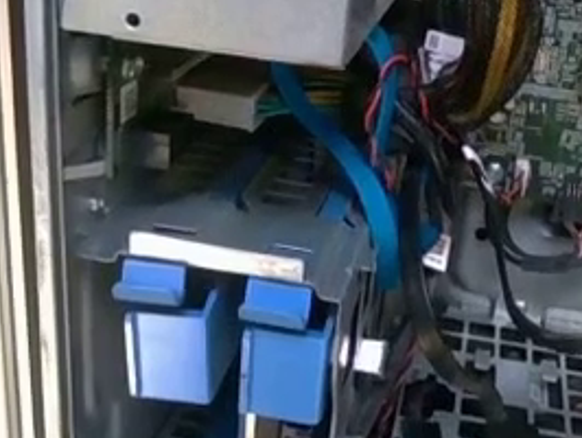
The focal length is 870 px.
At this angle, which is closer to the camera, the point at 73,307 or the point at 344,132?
the point at 73,307

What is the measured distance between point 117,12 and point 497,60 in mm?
106

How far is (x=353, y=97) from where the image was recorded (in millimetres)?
262

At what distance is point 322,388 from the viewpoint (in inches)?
8.77

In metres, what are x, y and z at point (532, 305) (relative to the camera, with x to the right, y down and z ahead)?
(0.102, 0.036, 0.360)

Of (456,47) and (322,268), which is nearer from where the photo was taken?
(322,268)

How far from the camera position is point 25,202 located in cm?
20.5

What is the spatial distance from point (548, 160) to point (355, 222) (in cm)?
11.1

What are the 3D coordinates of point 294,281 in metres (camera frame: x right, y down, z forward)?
(0.001, 0.015, 0.212)

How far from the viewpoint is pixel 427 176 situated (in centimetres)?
25.6

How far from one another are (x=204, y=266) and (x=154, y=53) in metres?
0.055

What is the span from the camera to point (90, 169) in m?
0.218

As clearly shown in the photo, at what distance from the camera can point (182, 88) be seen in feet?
0.825

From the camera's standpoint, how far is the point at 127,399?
0.931ft

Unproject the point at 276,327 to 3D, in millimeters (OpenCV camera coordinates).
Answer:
(-3, 26, 216)

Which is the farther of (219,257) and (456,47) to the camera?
(456,47)

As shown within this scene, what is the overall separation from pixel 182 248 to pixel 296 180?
0.055 metres

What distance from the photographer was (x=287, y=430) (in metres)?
0.236

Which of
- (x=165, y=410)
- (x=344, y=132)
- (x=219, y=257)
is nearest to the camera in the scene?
(x=219, y=257)

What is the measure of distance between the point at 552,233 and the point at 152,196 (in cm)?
17.4

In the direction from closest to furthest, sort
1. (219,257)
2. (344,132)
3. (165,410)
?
(219,257)
(344,132)
(165,410)

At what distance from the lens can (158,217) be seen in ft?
0.738
